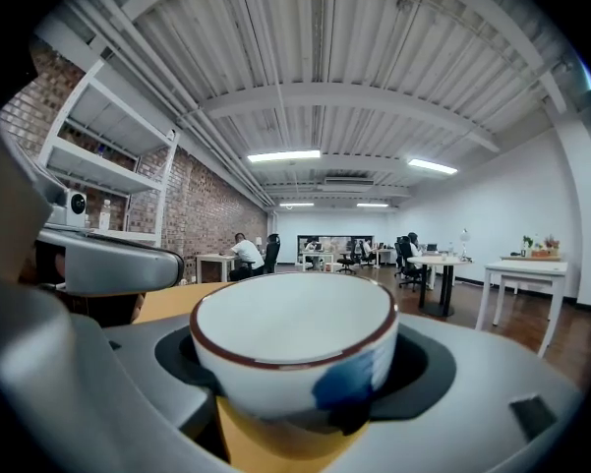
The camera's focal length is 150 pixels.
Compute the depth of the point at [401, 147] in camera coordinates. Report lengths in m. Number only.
2.273
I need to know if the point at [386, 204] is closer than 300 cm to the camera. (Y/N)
N
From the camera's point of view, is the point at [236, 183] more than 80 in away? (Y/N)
Y
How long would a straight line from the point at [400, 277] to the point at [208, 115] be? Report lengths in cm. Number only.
486.3
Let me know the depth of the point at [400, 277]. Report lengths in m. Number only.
3.158
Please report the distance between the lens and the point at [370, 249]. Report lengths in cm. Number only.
451.8
